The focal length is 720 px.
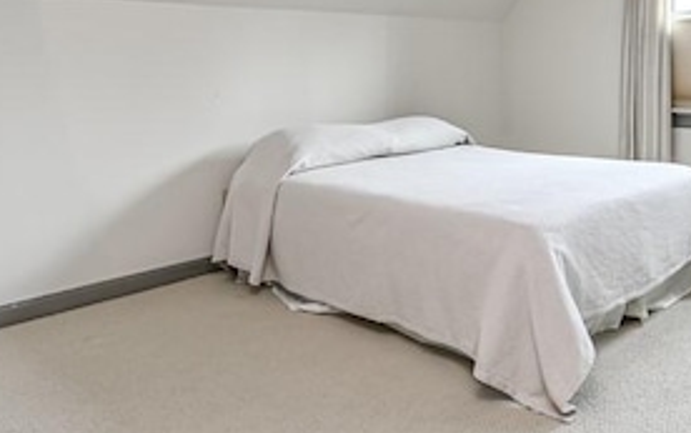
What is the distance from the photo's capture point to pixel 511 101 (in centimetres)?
532

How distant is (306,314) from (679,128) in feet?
8.72

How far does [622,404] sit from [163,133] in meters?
2.46

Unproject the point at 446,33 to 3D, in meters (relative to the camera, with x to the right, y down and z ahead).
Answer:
(0.72, -1.29, 4.94)

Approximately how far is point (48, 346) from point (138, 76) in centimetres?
126

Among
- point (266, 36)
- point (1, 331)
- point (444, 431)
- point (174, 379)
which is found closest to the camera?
point (444, 431)

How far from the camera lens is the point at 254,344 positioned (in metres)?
2.96

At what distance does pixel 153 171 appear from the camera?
369cm

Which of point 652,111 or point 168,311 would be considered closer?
point 168,311

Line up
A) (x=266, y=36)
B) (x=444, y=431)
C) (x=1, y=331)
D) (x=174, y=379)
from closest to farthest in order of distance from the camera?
1. (x=444, y=431)
2. (x=174, y=379)
3. (x=1, y=331)
4. (x=266, y=36)

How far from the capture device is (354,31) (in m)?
4.41

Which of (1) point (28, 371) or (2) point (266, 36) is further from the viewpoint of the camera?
(2) point (266, 36)

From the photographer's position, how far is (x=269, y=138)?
12.3 ft

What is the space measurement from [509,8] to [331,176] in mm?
2619

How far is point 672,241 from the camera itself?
9.46 ft

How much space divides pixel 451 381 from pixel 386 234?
0.63 m

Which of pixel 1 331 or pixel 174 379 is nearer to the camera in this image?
pixel 174 379

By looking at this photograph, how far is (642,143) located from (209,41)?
269 centimetres

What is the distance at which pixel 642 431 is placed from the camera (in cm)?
206

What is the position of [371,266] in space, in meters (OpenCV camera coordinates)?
(0.12, 0.19, 2.93)

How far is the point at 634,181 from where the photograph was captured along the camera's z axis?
294cm

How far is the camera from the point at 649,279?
109 inches

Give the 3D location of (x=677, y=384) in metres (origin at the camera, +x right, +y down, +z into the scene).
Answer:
(1.10, 0.56, 2.32)
